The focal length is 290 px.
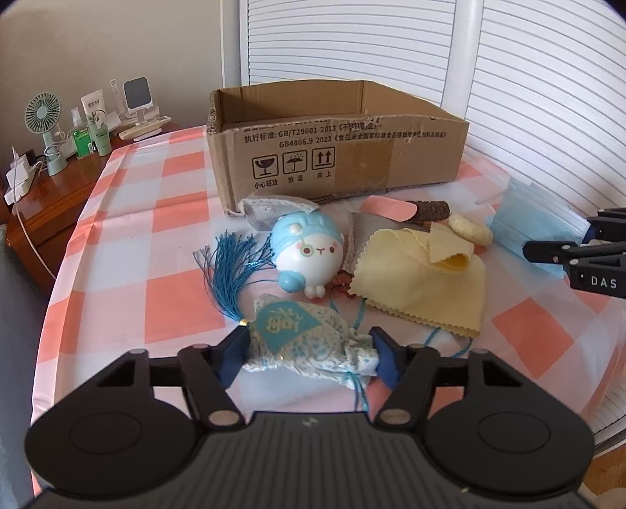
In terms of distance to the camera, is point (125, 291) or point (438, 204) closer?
point (125, 291)

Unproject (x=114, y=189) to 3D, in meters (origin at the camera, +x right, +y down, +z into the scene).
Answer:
(-0.234, -0.088, 0.284)

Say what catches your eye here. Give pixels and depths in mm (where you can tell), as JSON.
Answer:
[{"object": "small fan", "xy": [43, 118]}, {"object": "open cardboard box", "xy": [352, 157], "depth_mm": 239}, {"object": "wooden side table", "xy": [51, 196]}, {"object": "yellow cloth", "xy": [423, 286], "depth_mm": 169}, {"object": "round blue-and-white toy", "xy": [309, 255], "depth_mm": 166}, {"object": "blue tassel", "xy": [235, 266], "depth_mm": 200}]

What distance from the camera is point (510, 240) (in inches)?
8.46

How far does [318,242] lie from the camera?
6.59 inches

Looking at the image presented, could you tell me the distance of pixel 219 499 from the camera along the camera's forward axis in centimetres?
3.6

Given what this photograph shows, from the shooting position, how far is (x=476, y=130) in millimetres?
427

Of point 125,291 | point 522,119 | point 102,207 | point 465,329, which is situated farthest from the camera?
point 522,119

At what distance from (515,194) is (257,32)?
3.031 feet

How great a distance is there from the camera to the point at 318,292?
177 millimetres

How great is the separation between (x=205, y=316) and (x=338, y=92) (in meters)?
0.413

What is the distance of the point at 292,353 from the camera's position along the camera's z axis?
0.427 feet

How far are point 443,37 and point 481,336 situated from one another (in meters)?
0.549

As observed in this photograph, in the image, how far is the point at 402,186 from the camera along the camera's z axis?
28.2 centimetres

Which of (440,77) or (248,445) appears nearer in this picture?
(248,445)

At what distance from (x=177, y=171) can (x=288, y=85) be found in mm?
220

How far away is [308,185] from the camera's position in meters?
0.246

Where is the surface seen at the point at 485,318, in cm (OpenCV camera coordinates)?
(12.1, 3.8, 17.3)
